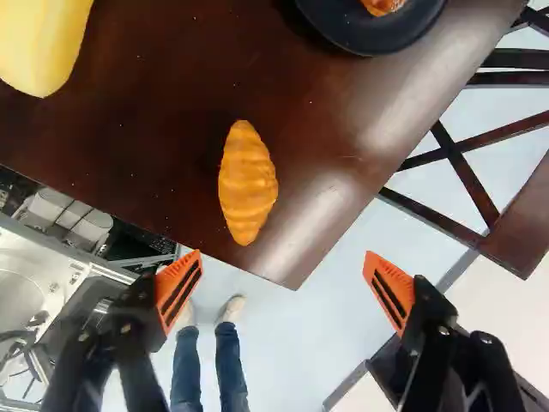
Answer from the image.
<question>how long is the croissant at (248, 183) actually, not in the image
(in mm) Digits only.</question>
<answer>144</answer>
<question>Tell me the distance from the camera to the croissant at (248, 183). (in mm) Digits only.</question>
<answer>211</answer>
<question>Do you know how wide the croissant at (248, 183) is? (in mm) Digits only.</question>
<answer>65</answer>
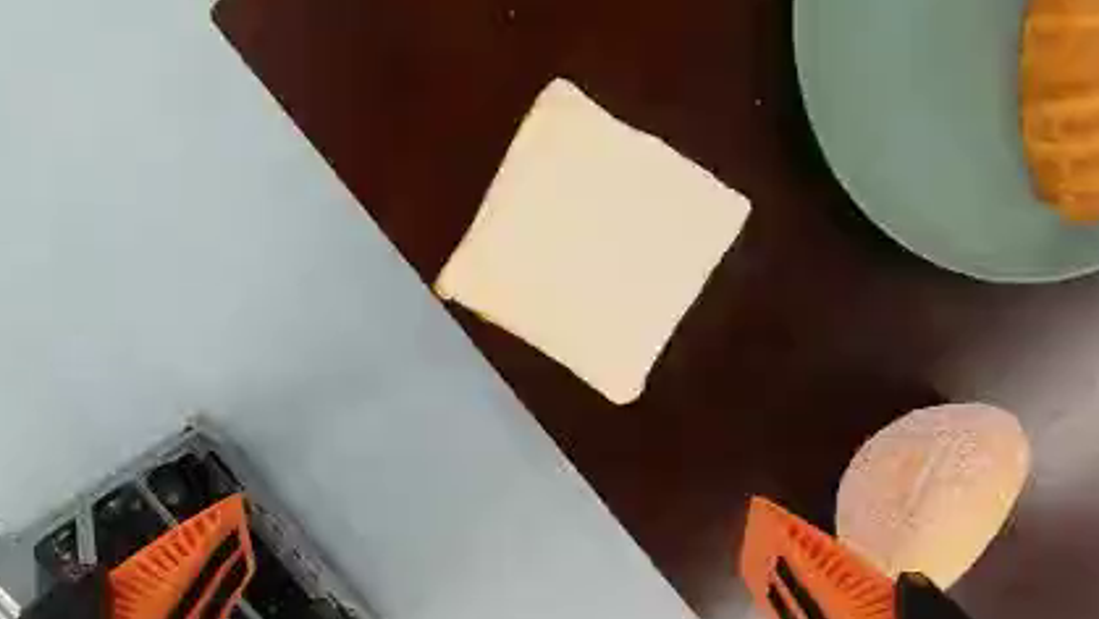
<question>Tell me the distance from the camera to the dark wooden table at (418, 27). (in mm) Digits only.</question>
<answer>287</answer>
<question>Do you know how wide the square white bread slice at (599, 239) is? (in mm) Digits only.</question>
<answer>111</answer>
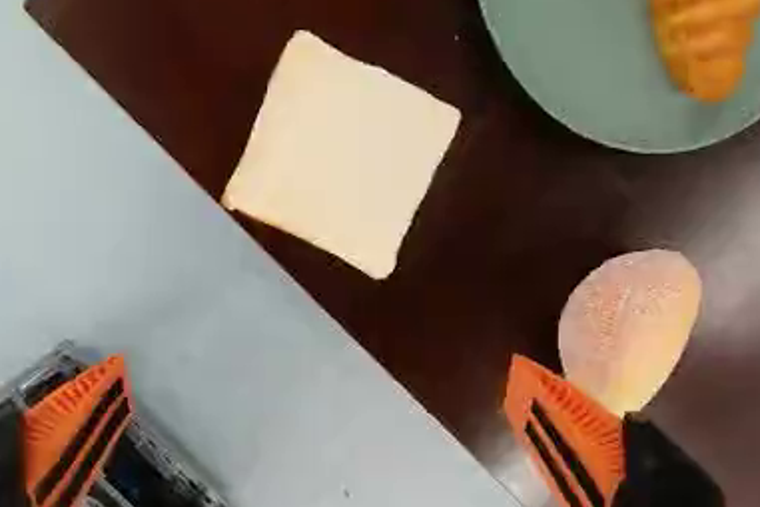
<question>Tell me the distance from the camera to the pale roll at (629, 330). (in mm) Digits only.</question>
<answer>278</answer>
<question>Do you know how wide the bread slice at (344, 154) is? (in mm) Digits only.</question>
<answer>109</answer>
